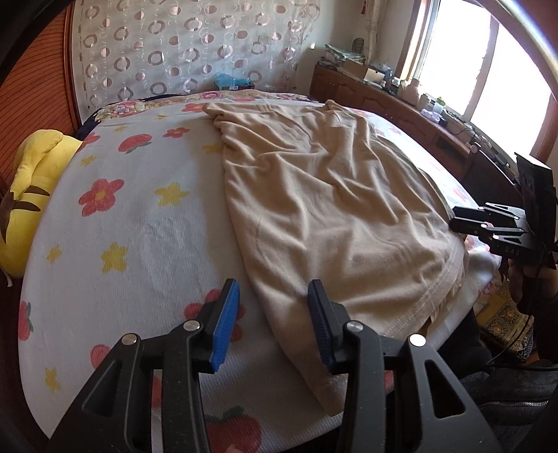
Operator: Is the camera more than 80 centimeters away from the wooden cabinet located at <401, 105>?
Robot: yep
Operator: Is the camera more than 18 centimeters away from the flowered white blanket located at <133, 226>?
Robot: nope
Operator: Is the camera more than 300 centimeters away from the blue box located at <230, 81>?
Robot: nope
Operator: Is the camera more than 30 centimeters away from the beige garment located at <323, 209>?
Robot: nope
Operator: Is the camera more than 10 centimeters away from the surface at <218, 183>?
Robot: yep
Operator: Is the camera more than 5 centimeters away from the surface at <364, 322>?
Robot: yep
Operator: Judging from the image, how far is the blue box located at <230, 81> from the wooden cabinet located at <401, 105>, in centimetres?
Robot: 134
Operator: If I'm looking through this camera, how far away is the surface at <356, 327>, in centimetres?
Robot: 7
